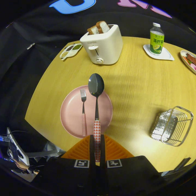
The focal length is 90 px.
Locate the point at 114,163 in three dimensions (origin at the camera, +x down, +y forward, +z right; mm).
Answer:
(66, 57, 14)

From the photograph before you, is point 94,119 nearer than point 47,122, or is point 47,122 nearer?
point 94,119

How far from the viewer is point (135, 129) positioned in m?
0.24

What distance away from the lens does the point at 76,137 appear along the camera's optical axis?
0.29 meters

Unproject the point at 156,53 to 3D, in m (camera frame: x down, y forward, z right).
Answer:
(-0.244, 0.306, 0.274)

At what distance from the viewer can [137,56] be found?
35.3cm

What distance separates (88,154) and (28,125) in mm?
1083

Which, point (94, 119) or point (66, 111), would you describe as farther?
point (66, 111)

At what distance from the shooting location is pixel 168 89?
0.25 meters

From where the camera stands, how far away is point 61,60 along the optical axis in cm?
53.5

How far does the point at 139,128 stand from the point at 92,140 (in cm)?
18.7

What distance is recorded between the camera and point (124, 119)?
266mm

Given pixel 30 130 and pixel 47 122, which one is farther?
pixel 30 130

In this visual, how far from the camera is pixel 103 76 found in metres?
0.36

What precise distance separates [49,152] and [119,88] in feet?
4.86

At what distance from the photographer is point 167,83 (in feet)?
0.85

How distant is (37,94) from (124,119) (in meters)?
0.51
